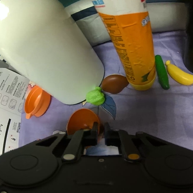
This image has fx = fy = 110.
At what distance from the camera does the cucumber @ (162, 74) appear?
=> around 171 millimetres
Compute the depth of the spot at (60, 87) in camera coordinates.
=> around 201 millimetres
ok so the spot at (181, 116) and the spot at (144, 93), which one is further away from the camera in this shot
=> the spot at (144, 93)
What distance is the banana @ (180, 75) from the camera at?
=> around 150 millimetres
i need the depth for the spot at (144, 111)
=> around 170 millimetres
